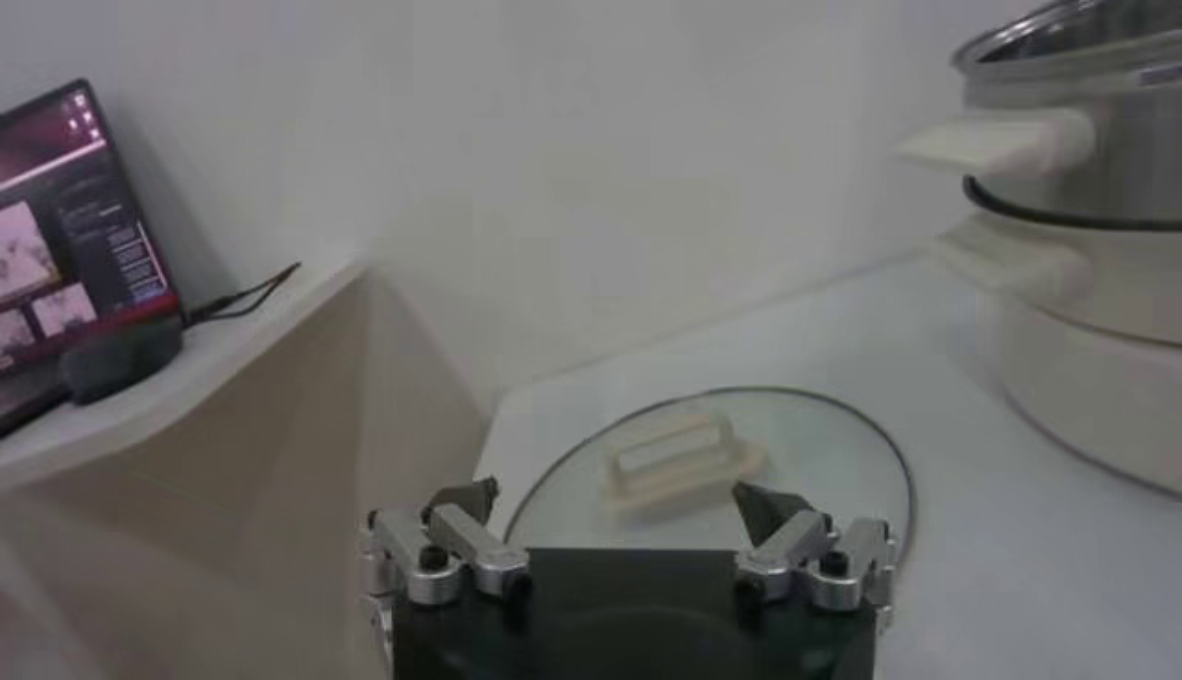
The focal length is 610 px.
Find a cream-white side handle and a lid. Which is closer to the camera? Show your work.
Cream-white side handle: at (1027, 143), depth: about 25.0 cm
Lid: at (634, 492), depth: about 39.9 cm
Compare the depths: 25.0 < 39.9
Closer to the camera: cream-white side handle
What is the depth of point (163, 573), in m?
0.839
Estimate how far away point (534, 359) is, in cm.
69.4
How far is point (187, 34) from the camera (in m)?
0.574
